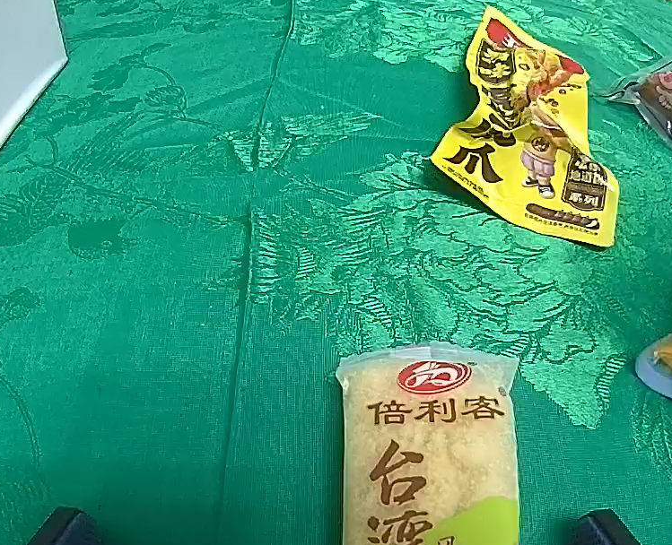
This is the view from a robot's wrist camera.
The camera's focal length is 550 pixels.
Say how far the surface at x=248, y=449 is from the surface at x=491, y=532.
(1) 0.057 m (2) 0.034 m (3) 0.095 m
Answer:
1
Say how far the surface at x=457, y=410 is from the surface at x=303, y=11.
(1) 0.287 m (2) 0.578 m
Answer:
1
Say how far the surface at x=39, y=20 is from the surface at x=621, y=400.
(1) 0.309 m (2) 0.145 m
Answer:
1
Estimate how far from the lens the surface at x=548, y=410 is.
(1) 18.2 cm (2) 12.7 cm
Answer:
2
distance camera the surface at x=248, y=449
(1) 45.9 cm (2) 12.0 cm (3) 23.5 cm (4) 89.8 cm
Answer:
2
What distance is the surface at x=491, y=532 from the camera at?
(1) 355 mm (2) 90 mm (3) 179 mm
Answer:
2
